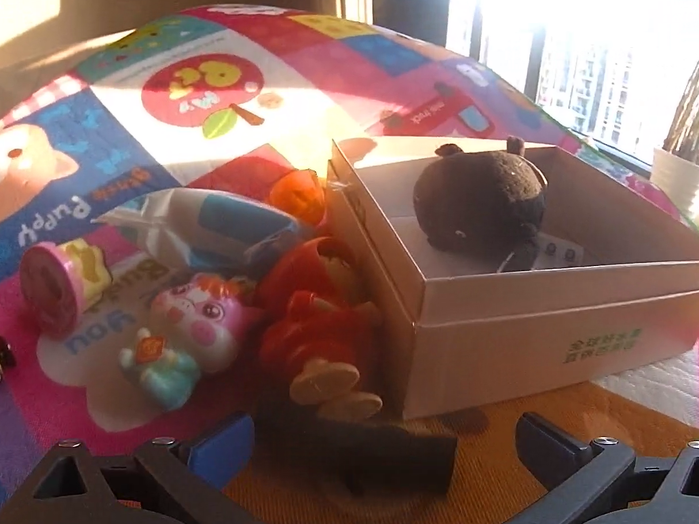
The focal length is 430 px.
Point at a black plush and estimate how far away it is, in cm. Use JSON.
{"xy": [475, 202], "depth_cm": 24.9}
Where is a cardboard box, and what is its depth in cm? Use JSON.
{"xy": [469, 334], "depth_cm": 15.5}
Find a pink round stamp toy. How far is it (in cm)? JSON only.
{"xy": [66, 277], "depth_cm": 18.1}
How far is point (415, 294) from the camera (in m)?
0.146
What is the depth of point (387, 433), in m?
0.153
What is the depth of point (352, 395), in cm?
16.0
